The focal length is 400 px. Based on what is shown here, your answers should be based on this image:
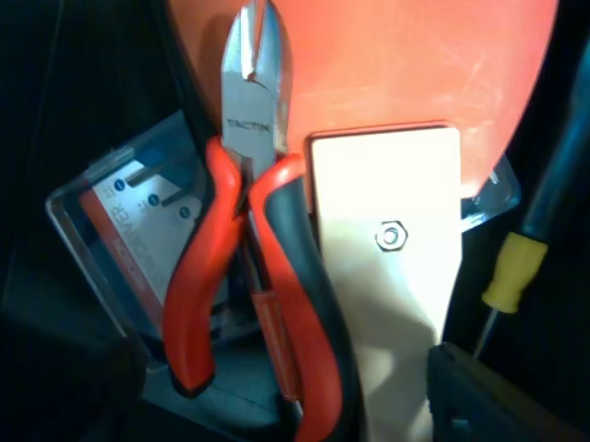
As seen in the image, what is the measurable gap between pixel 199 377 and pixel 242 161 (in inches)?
2.17

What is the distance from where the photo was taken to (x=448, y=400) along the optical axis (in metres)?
0.085

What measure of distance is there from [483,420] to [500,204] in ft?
0.228

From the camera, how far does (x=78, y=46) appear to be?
13.8cm

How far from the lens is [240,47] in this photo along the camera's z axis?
0.249 feet

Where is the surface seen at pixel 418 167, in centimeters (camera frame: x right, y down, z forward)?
(2.7, -1.2, 8.9)

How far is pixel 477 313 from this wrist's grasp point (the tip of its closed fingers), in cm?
7.1

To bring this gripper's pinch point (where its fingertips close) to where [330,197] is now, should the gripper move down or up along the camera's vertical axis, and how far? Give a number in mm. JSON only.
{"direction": "up", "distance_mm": 39}

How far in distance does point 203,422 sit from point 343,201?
0.376 ft

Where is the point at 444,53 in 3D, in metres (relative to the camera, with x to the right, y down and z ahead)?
(0.032, -0.036, 0.087)

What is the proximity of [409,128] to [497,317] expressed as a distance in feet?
0.244

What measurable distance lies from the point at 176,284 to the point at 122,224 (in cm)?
6.0

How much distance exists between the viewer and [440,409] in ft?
0.292

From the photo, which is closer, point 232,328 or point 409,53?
point 409,53

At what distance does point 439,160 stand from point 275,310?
50 mm

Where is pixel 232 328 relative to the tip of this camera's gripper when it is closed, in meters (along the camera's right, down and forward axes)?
(-0.019, 0.003, 0.043)

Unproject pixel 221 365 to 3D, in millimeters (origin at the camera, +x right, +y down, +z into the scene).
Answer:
(-27, 54, 148)

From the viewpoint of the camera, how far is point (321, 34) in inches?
3.41

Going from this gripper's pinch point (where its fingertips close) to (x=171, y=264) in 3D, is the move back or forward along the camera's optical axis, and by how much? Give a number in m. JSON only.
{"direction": "forward", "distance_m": 0.044}

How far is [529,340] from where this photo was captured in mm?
115

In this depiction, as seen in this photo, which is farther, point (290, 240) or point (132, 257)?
point (132, 257)

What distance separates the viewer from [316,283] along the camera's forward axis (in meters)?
0.084

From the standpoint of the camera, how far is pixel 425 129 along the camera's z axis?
8.8cm

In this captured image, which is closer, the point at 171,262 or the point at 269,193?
the point at 269,193

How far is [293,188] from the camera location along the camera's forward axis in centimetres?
8.2
